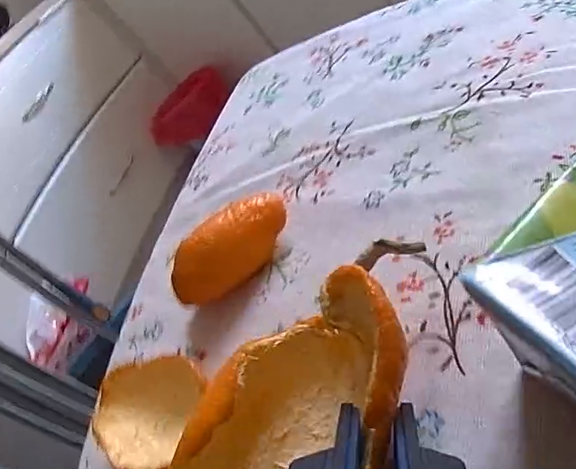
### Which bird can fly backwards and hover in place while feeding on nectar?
The hummingbird

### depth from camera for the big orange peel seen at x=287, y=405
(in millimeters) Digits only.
130

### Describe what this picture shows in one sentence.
Pieces of orange peel lie on a floral tablecloth beside part of a carton, with a gripper reaching in from the bottom and white drawers in the background.

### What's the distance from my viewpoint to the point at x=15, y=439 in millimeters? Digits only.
441

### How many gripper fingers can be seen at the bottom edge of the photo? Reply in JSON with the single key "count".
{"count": 2}

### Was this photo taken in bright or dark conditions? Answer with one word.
Bright

